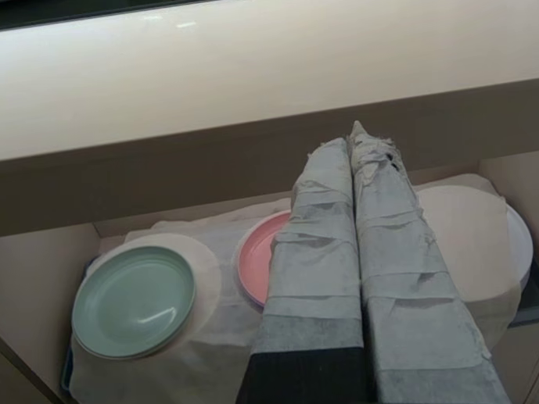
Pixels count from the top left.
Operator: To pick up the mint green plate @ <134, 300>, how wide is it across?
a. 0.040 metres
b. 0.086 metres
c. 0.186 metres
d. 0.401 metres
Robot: c.
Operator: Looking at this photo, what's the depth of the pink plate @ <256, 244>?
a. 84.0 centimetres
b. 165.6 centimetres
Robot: a.
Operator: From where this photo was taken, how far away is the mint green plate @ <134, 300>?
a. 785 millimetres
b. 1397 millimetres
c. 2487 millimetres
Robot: a.
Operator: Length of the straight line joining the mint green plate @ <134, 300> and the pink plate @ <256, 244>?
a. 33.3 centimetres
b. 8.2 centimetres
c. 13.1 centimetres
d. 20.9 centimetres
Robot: d.
